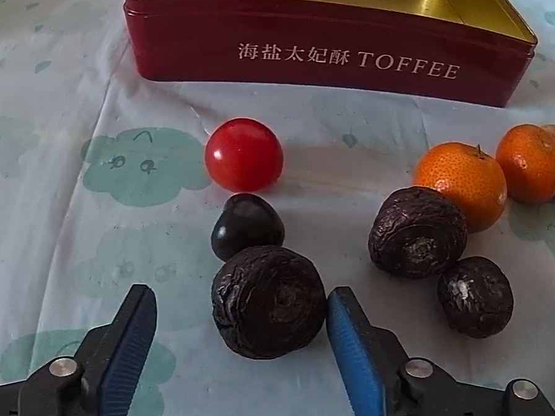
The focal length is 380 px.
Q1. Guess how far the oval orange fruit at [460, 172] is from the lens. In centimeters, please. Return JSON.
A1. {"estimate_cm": 13}

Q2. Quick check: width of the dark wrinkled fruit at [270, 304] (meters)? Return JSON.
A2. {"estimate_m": 0.03}

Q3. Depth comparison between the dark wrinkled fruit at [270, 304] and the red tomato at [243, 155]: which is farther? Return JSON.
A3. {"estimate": "red tomato"}

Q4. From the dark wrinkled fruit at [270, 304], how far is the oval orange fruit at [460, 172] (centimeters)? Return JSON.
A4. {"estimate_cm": 9}

